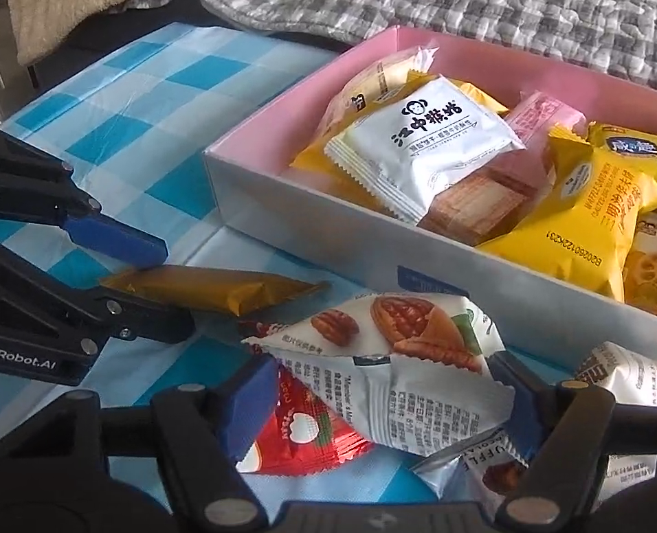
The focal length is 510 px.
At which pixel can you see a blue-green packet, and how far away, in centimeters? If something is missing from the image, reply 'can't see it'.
can't see it
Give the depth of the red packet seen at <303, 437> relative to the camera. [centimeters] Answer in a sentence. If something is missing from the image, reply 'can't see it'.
It's roughly 16.3 centimetres from the lens.
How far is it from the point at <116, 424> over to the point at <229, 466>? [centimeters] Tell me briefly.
approx 2.9 centimetres
